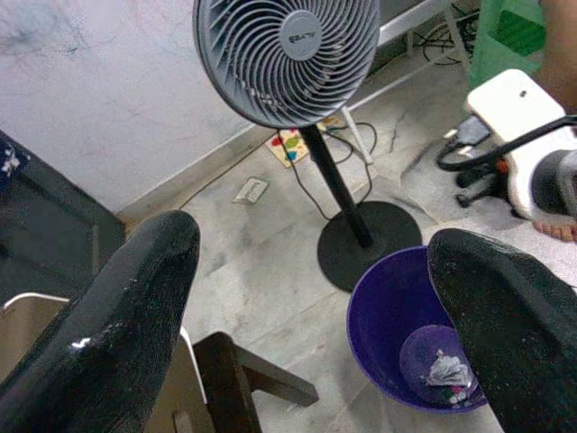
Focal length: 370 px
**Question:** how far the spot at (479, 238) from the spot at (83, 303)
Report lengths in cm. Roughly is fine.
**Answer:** About 8 cm apart.

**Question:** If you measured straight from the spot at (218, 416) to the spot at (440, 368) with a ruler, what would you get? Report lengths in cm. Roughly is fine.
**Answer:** The distance is about 49 cm.

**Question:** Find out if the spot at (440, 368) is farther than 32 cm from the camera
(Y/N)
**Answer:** Y

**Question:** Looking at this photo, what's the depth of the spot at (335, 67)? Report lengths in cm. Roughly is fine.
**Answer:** I'd estimate 53 cm.

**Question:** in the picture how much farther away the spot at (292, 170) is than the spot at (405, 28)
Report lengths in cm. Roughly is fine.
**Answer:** That's about 36 cm.

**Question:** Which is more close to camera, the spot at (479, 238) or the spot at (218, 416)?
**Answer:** The spot at (479, 238).

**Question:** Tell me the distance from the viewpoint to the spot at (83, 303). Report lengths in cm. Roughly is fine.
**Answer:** Its depth is about 6 cm.

